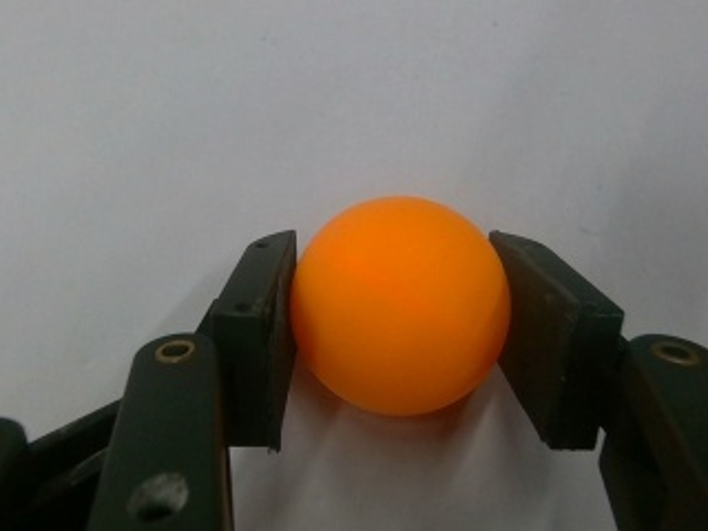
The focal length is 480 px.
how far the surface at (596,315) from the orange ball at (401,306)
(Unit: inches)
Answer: Measured in 3D, the distance from the surface at (596,315) to the orange ball at (401,306) is 1.1 in.
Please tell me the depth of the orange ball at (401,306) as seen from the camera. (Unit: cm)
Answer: Relative to the camera, the orange ball at (401,306) sits at a depth of 6.5 cm.
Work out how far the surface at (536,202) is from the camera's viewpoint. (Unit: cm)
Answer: The estimated depth of the surface at (536,202) from the camera is 13.0 cm.
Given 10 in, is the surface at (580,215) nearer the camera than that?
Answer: Yes
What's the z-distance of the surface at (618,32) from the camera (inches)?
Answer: From where the picture was taken, the surface at (618,32) is about 6.6 in away.
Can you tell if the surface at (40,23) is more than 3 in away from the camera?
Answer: Yes
